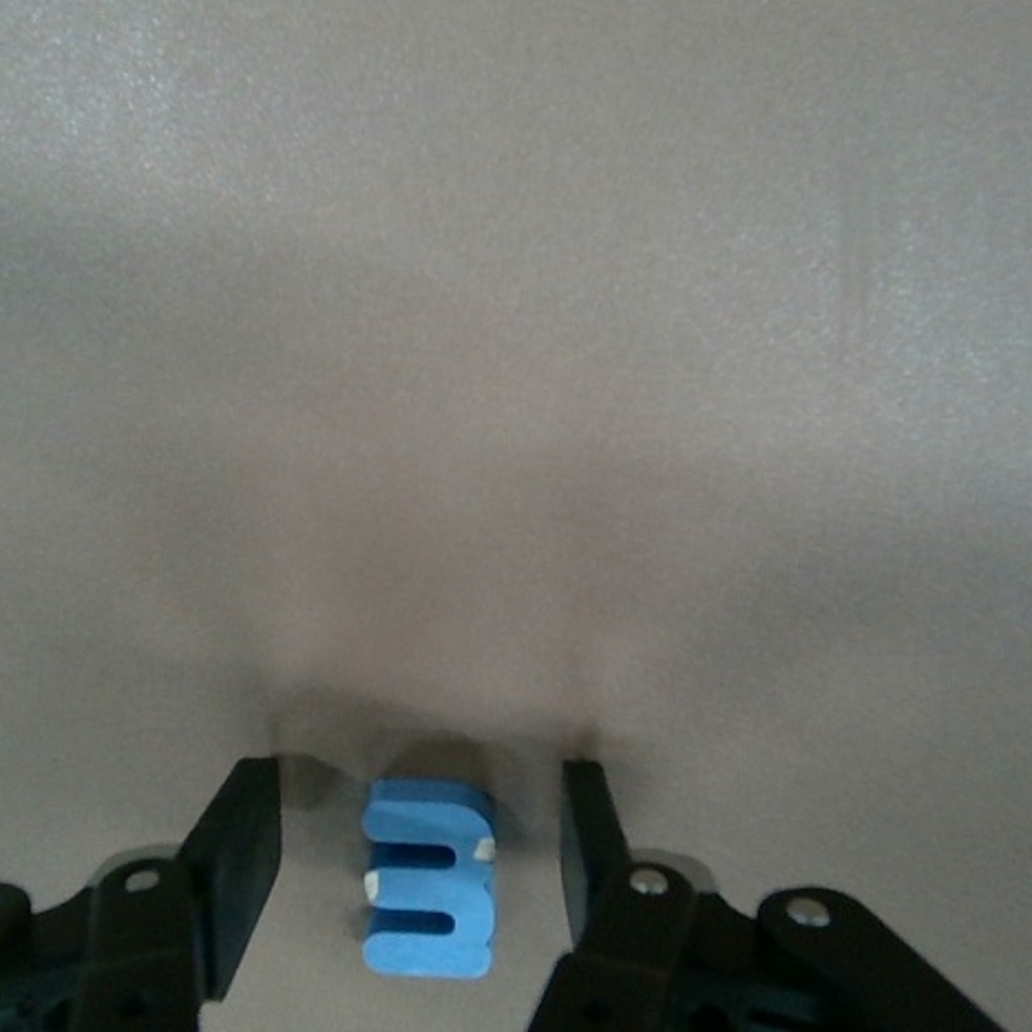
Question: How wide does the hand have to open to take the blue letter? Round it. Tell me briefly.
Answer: About 2 centimetres, judging by the image.

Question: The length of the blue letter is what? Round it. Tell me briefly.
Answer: I'd put the blue letter at 4 centimetres.

